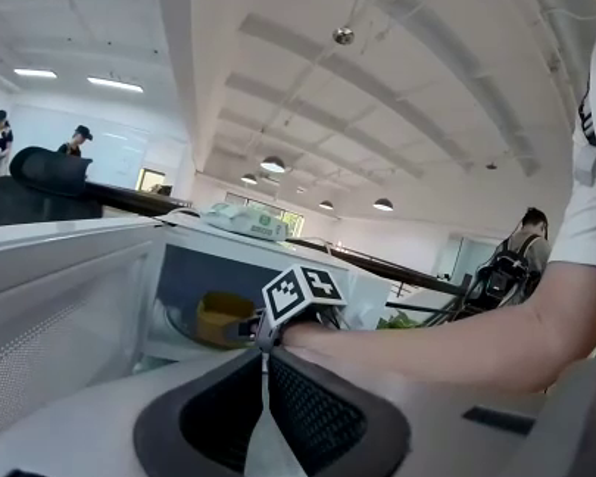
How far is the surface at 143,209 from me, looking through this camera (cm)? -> The surface at 143,209 sits about 75.4 centimetres away.
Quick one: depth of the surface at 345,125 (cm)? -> Depth: 471.6 centimetres.
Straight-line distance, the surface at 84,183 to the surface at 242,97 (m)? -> It's about 4.701 metres.
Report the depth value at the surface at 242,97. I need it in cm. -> 423.7 centimetres, roughly.
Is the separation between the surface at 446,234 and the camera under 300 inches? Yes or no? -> yes
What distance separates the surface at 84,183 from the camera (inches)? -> It's 21.2 inches away.
